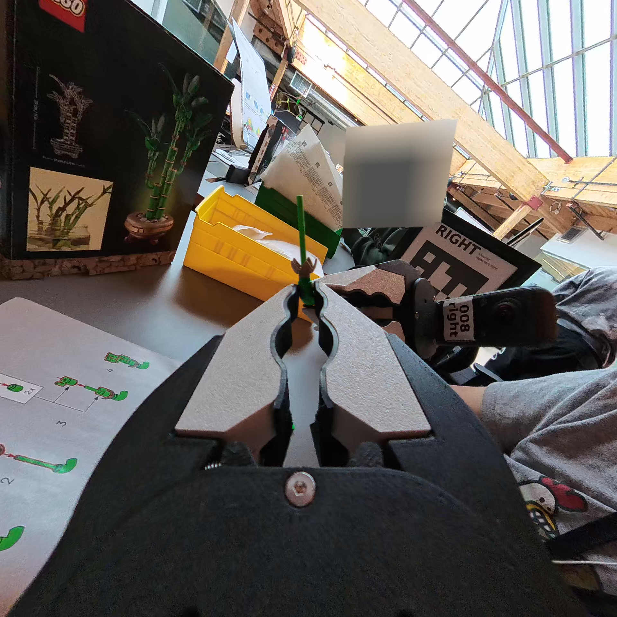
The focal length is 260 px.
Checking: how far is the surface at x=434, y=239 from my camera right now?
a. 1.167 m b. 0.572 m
b
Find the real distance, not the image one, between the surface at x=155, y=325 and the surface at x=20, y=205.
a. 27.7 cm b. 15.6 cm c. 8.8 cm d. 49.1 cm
b
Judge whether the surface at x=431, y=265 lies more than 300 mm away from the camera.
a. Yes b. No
a
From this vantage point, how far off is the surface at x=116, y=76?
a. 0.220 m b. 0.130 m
a
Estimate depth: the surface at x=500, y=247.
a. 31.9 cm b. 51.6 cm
b
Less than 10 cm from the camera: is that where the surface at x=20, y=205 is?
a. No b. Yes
a
